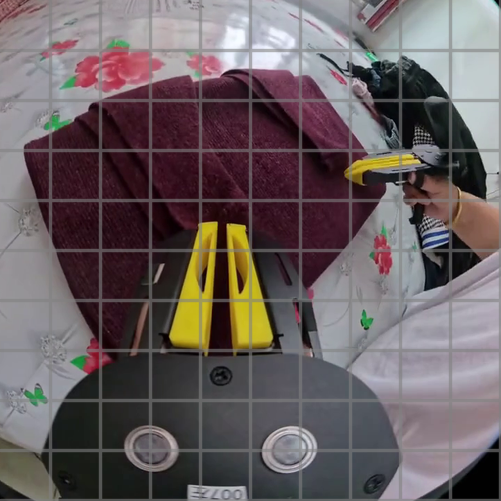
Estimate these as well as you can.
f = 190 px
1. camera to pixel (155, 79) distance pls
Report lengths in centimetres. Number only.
17.0
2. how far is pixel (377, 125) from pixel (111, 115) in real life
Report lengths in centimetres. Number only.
62.2
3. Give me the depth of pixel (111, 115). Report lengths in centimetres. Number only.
11.3
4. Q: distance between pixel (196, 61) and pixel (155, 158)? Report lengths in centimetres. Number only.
22.2
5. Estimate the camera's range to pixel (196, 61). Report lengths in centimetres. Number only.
20.0
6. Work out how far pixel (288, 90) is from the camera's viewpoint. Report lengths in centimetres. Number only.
21.5
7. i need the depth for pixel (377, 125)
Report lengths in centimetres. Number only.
41.8
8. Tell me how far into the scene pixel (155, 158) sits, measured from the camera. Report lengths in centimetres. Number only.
13.7
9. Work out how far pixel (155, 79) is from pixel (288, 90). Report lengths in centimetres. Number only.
18.5
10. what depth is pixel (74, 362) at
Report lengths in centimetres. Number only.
11.0
